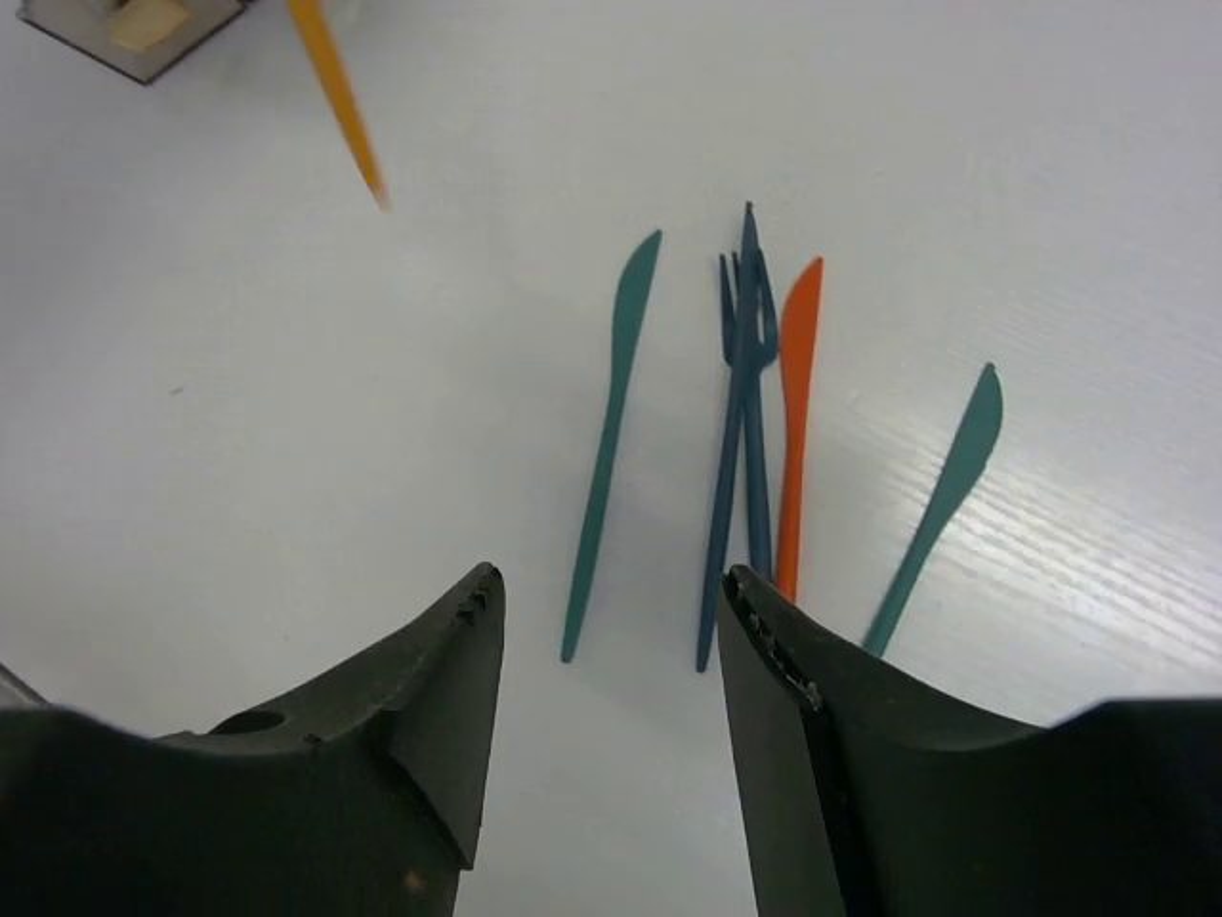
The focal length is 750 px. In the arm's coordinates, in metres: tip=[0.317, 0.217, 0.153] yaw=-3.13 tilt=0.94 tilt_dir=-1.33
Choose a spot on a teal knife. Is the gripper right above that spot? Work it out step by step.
Teal knife: pixel (611, 440)
Spot straight below the gripper: (737, 544)
Gap right in the image ≈ -0.052 m
Gap up in the image ≈ 0.044 m
Image right, in the arm's axes = (cos(yaw), sin(yaw)) = (cos(-3.13), sin(-3.13)) = (-1.000, -0.012)
Image up, in the arm's axes = (-sin(yaw), cos(yaw)) = (0.012, -1.000)
Move = gap right × image right + gap up × image up = -0.052 × (-1.000, -0.012) + 0.044 × (0.012, -1.000) = (0.053, -0.043) m
Target = tip + move = (0.317, 0.217) + (0.053, -0.043) = (0.370, 0.174) m
Distance to move = √(0.053² + (-0.043)²) = 0.068 m
Lined up (within 0.02 m)? 0.068 ≥ 0.02, so no
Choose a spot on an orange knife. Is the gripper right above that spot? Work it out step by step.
Orange knife: pixel (797, 409)
Spot straight below the gripper: (737, 544)
Gap right in the image ≈ 0.026 m
Gap up in the image ≈ 0.053 m
Image right, in the arm's axes = (cos(yaw), sin(yaw)) = (cos(-3.13), sin(-3.13)) = (-1.000, -0.012)
Image up, in the arm's axes = (-sin(yaw), cos(yaw)) = (0.012, -1.000)
Move = gap right × image right + gap up × image up = 0.026 × (-1.000, -0.012) + 0.053 × (0.012, -1.000) = (-0.025, -0.053) m
Target = tip + move = (0.317, 0.217) + (-0.025, -0.053) = (0.292, 0.164) m
Distance to move = √((-0.025)² + (-0.053)²) = 0.059 m
Lined up (within 0.02 m)? 0.059 ≥ 0.02, so no
